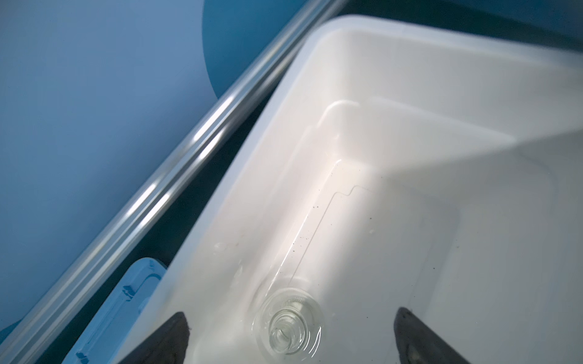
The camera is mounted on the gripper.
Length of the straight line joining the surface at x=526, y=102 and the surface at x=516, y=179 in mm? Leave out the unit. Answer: 81
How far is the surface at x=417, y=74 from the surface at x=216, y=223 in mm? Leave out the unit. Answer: 187
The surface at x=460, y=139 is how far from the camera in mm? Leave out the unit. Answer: 189
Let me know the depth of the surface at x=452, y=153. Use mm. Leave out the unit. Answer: 206
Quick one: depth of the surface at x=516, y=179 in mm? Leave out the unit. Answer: 191
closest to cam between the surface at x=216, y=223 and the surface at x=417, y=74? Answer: surface at x=216, y=223
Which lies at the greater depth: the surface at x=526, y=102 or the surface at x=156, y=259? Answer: surface at x=156, y=259
